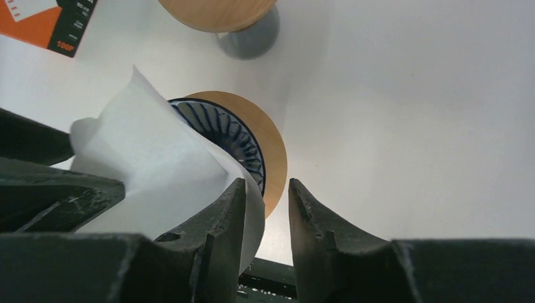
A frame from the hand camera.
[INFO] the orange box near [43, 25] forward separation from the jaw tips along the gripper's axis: 23.1 cm
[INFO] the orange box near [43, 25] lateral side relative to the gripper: left
